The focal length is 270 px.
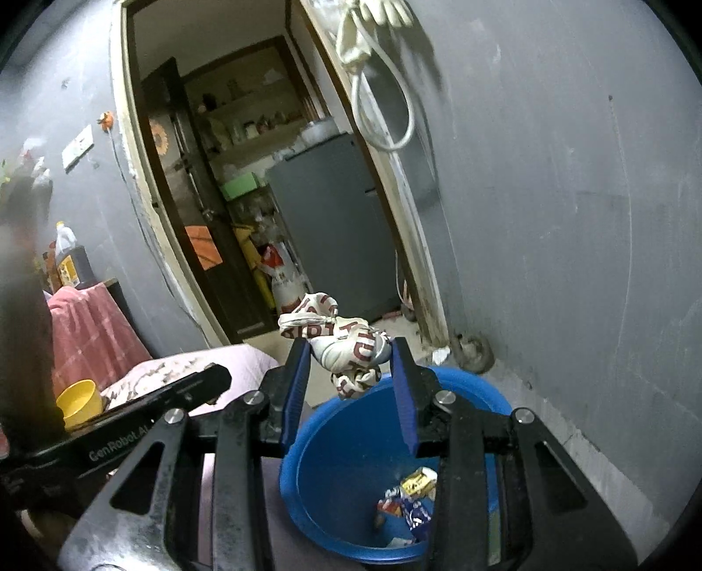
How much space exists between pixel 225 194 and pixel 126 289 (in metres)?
1.20

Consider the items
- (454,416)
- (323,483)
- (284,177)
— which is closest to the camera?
(454,416)

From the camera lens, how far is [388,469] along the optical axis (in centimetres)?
39.7

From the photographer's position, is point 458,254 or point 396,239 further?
point 396,239

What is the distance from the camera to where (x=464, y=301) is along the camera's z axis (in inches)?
34.80

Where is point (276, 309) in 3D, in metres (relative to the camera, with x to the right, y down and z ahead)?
(-0.456, 0.198, 1.732)

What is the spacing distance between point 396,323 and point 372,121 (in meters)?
0.87

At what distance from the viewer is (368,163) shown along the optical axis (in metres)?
0.83

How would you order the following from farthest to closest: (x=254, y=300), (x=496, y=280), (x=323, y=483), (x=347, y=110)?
(x=254, y=300)
(x=347, y=110)
(x=496, y=280)
(x=323, y=483)

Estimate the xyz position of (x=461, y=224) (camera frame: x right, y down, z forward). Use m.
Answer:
(0.336, -0.159, 0.719)

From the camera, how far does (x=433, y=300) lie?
896mm

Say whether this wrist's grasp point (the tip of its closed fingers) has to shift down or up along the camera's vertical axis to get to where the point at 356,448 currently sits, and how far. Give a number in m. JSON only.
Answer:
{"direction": "down", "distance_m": 0.227}

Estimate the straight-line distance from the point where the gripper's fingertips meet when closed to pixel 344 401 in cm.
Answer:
26.8

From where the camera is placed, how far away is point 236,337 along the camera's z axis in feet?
2.97

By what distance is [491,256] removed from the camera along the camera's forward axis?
2.089 ft

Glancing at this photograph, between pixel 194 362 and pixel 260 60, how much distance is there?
7.323 ft

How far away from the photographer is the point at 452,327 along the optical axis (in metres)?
0.94

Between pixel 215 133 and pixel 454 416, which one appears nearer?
pixel 454 416

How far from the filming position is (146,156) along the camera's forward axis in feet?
2.05

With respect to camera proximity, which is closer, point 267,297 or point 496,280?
point 496,280

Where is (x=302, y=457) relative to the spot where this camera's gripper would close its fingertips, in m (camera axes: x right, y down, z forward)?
(-0.055, 0.186, 0.151)

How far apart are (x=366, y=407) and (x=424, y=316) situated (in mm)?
649

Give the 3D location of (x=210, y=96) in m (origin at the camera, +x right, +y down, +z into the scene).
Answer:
(-1.062, -1.437, 1.562)

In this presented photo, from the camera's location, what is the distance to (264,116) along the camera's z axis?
1715 mm

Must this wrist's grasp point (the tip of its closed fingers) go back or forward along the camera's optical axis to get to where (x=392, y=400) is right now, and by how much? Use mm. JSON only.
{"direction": "forward", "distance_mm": 240}

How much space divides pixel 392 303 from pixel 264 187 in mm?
1208

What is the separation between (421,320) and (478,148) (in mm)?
687
